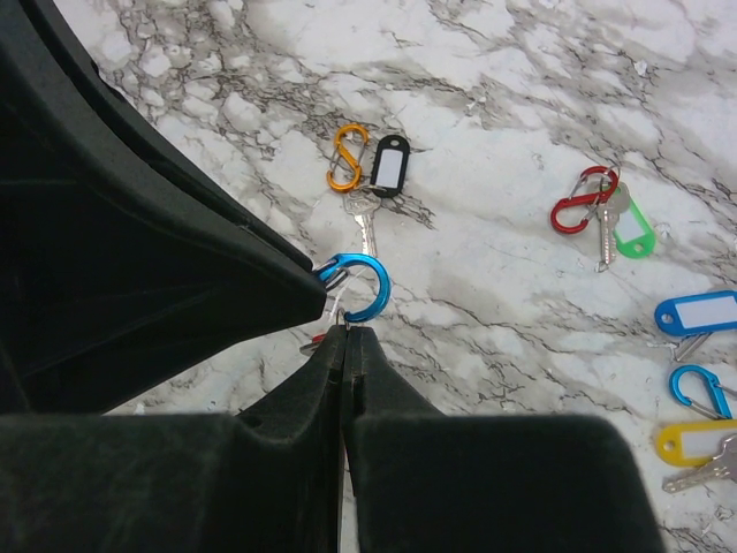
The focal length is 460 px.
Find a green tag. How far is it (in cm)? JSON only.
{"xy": [633, 230], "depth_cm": 27.0}
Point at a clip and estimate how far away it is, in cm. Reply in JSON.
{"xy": [341, 152], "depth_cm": 30.6}
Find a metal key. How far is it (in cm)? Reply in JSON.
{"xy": [699, 477], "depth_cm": 22.7}
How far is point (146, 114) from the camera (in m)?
0.339
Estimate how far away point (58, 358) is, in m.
0.090
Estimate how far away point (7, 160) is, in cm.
6.6
